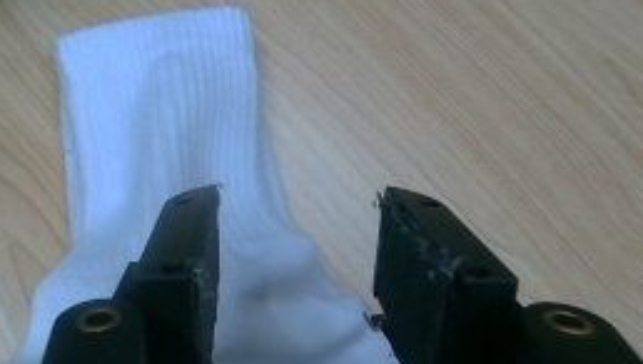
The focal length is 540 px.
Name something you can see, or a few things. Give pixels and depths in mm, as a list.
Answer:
- sock [168,135]: 184 mm

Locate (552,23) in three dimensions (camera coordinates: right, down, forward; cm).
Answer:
(9.5, -6.6, 24.5)

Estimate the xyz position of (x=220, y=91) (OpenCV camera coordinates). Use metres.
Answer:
(-0.037, -0.033, 0.195)

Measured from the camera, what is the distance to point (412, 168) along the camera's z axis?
20.0cm

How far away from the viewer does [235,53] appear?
0.202m

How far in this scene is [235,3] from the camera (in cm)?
22.6

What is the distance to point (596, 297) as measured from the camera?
0.186m

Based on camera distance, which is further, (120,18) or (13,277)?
(120,18)

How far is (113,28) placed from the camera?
0.646 feet

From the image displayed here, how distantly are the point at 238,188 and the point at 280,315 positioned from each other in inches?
1.79

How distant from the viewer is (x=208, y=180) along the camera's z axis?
0.590 ft

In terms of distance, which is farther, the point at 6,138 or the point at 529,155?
the point at 529,155

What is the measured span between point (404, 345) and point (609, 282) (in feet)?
0.416

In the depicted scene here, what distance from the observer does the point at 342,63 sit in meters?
0.218

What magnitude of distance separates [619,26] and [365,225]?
0.490ft

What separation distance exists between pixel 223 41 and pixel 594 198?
0.474ft

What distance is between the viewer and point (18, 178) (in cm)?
17.4
